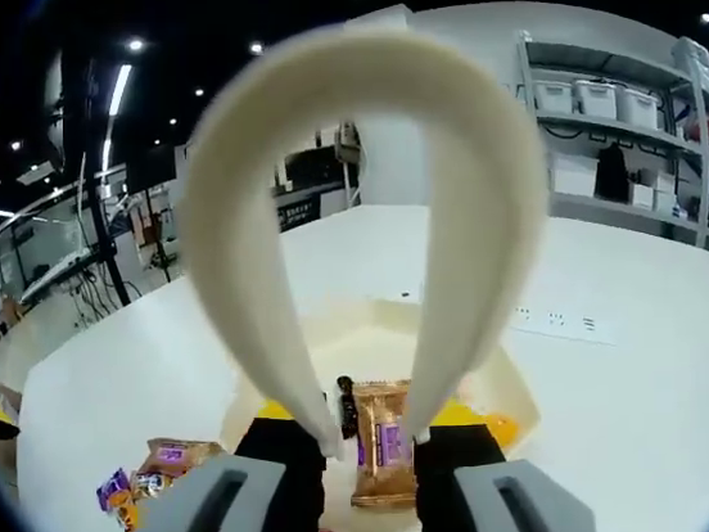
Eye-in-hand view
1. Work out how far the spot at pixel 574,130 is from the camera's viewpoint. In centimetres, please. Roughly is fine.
Its depth is about 148 cm.
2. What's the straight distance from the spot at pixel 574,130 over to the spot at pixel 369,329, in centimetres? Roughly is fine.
Just about 248 cm.
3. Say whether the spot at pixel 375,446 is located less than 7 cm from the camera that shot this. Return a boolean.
False
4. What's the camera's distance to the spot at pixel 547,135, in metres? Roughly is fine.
The spot at pixel 547,135 sits about 1.67 m away.
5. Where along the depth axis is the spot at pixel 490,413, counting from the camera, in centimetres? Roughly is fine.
Estimated at 15 cm.
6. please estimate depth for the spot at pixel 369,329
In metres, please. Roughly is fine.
It's about 0.27 m away.
